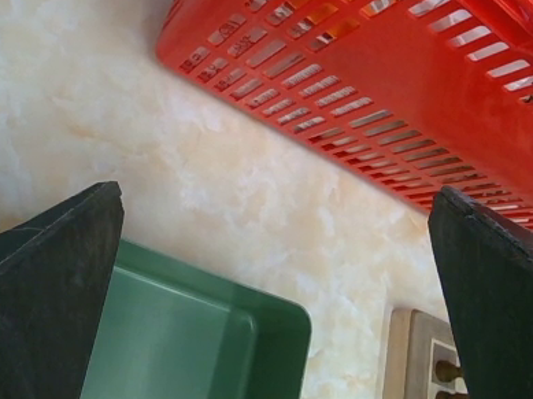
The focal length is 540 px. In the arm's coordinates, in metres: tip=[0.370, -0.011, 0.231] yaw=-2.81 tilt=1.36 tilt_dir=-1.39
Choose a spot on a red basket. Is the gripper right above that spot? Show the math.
Red basket: at (421, 102)
Where the gripper would land: (54, 291)
Gap right in the image ≈ 0.165 m
Gap up in the image ≈ 0.114 m
Image right, in the arm's axes = (cos(yaw), sin(yaw)) = (cos(-2.81), sin(-2.81)) = (-0.946, -0.326)
Image up, in the arm's axes = (-sin(yaw), cos(yaw)) = (0.326, -0.946)
Move = gap right × image right + gap up × image up = 0.165 × (-0.946, -0.326) + 0.114 × (0.326, -0.946) = (-0.119, -0.162) m
Goal = tip + move = (0.370, -0.011) + (-0.119, -0.162) = (0.251, -0.173) m
Distance to move = √((-0.119)² + (-0.162)²) = 0.201 m
Lined up (within 0.02 m)? 0.201 ≥ 0.02, so no
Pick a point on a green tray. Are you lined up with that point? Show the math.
Green tray: at (196, 369)
Where the gripper would land: (54, 291)
Gap right in the image ≈ 0.096 m
Gap up in the image ≈ -0.038 m
Image right, in the arm's axes = (cos(yaw), sin(yaw)) = (cos(-2.81), sin(-2.81)) = (-0.946, -0.326)
Image up, in the arm's axes = (-sin(yaw), cos(yaw)) = (0.326, -0.946)
Move = gap right × image right + gap up × image up = 0.096 × (-0.946, -0.326) + (-0.038) × (0.326, -0.946) = (-0.103, 0.005) m
Goal = tip + move = (0.370, -0.011) + (-0.103, 0.005) = (0.267, -0.006) m
Distance to move = √((-0.103)² + 0.005²) = 0.103 m
Lined up (within 0.02 m)? 0.103 ≥ 0.02, so no
